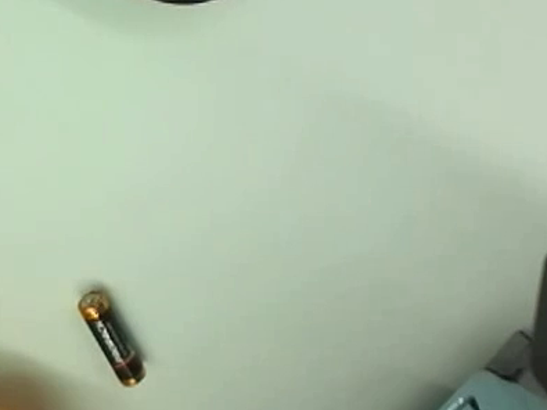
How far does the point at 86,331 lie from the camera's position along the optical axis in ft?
1.598

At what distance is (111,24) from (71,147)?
0.060 metres

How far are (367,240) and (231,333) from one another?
3.09 inches

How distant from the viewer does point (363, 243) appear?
1.576 ft

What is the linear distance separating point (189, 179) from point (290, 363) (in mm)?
112

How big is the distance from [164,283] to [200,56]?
0.373 feet

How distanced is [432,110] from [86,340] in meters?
0.192

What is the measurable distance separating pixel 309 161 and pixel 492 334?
0.421 ft

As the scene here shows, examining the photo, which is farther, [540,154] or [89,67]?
[540,154]

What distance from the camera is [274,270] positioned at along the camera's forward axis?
48.2cm

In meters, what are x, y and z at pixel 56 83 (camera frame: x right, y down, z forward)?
(-0.092, -0.052, 0.425)

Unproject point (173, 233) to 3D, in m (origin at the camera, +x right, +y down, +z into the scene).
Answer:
(-0.046, 0.013, 0.467)

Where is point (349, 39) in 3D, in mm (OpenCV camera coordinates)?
(30, -69, 433)

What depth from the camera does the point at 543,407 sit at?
48.2 centimetres

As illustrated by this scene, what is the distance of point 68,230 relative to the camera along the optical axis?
460 mm

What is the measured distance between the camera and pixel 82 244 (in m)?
0.464

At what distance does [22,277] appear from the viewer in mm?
469

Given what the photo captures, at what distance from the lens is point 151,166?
17.69 inches

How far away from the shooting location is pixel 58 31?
415 mm
